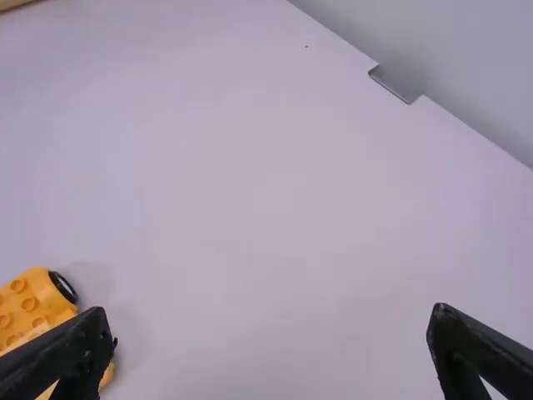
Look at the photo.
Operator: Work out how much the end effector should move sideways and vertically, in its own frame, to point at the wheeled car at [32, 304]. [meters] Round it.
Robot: Shift 0.15 m to the left and 0.07 m down.
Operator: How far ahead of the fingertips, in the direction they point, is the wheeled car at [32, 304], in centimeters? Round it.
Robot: Roughly 8 cm ahead of the tips.
